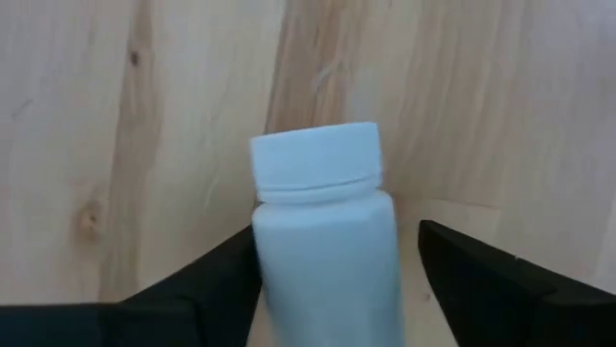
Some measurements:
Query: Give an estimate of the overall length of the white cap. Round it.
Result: 3cm.
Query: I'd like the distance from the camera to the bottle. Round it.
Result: 8cm.
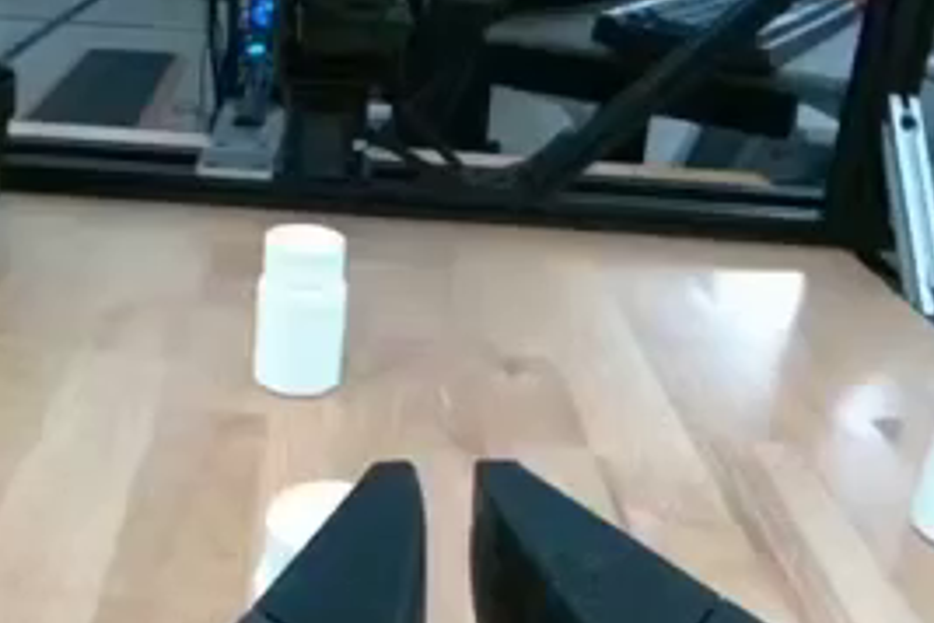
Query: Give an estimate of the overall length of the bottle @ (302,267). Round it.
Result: 8cm.
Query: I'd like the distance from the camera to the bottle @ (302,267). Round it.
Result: 49cm.
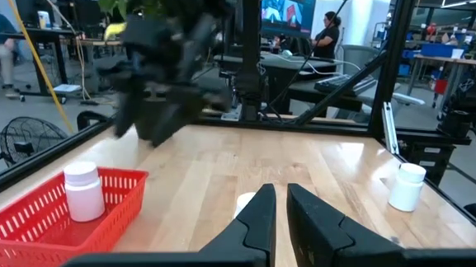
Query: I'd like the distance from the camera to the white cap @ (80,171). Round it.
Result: 31cm.
